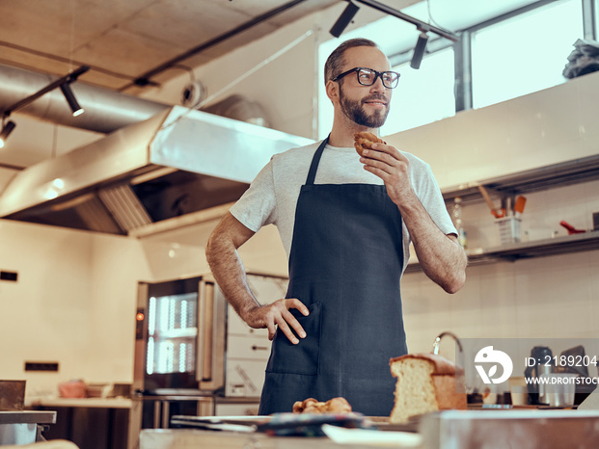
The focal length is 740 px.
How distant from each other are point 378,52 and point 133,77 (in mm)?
4998

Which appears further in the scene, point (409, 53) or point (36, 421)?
point (409, 53)

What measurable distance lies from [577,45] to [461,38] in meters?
1.06

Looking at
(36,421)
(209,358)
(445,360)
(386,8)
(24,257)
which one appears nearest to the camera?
(445,360)

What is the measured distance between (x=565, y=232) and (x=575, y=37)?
110 centimetres

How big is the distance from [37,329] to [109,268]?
800mm

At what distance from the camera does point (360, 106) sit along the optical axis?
1837 millimetres

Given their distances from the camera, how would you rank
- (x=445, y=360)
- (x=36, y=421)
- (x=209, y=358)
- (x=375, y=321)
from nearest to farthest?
(x=445, y=360)
(x=375, y=321)
(x=36, y=421)
(x=209, y=358)

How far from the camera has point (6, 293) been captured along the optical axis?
6320mm

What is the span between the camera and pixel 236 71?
5940 millimetres

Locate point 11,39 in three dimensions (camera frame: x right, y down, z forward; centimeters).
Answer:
(-222, -142, 574)

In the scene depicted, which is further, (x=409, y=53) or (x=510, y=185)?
(x=409, y=53)

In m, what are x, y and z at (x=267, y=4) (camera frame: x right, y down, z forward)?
(-0.22, -1.54, 5.21)

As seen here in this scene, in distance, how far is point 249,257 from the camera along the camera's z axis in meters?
5.42

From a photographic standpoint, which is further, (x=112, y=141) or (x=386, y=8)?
(x=112, y=141)

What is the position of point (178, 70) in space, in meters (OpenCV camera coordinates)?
(-1.03, -1.32, 6.38)

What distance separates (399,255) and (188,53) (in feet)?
15.3

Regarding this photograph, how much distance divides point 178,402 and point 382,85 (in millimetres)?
3287

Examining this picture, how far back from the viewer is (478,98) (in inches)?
177

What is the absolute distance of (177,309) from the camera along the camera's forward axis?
16.5ft

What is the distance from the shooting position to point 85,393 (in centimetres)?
605

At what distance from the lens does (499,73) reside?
4393 mm

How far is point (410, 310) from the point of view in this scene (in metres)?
4.45
